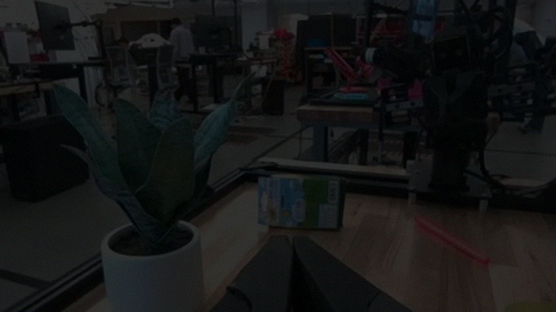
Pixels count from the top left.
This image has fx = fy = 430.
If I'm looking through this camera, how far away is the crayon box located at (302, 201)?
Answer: roughly 0.61 m
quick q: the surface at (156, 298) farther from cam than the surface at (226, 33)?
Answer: no
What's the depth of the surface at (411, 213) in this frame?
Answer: roughly 0.68 m
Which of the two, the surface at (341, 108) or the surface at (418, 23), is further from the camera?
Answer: the surface at (418, 23)
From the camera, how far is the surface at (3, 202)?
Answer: roughly 3.24 m
